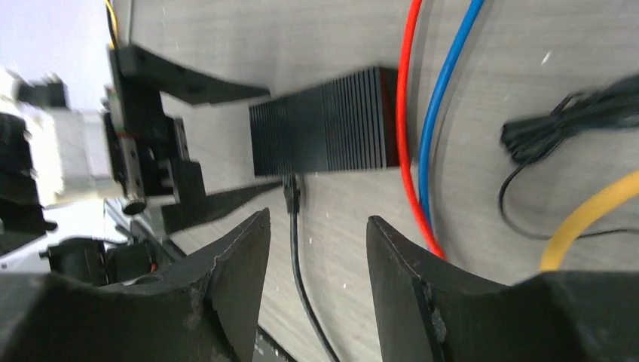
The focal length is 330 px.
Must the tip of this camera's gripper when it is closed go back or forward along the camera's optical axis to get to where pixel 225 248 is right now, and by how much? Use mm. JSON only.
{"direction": "back", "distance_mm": 52}

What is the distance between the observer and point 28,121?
6.17 inches

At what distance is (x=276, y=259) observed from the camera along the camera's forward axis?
33.0 cm

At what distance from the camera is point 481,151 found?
18.7 cm

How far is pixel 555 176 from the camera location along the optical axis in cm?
16.3

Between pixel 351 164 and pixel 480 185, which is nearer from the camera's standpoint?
pixel 480 185

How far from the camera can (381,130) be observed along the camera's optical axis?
199 millimetres

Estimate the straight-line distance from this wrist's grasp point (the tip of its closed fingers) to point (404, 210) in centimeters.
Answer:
9.6

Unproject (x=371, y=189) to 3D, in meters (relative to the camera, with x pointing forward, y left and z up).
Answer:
(0.242, -0.037, -0.005)

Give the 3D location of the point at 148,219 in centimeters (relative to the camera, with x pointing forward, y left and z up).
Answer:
(57.6, 30.7, -6.7)

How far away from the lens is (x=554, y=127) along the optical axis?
0.15 m

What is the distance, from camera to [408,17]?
0.20 metres

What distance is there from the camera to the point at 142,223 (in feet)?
1.96

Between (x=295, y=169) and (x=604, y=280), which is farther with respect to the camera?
(x=295, y=169)

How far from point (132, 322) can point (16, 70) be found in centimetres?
77.5

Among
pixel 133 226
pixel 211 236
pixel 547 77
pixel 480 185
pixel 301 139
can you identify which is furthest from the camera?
pixel 133 226

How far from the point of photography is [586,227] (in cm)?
14.0

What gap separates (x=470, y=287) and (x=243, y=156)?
0.31 m

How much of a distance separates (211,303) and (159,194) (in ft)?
0.70

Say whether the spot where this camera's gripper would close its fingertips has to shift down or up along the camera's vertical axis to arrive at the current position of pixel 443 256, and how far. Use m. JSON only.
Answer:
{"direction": "down", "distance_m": 0.029}

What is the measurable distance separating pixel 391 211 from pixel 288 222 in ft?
0.38

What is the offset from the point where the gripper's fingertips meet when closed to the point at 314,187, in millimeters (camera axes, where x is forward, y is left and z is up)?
(132, 3, 12)

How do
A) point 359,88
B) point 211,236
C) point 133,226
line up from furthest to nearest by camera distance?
1. point 133,226
2. point 211,236
3. point 359,88

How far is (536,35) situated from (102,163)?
0.24 metres

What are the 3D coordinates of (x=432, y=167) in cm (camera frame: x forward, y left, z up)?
(20.8, -7.1, 1.0)

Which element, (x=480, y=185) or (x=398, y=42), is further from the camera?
(x=398, y=42)

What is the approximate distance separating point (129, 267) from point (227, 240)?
0.50 metres
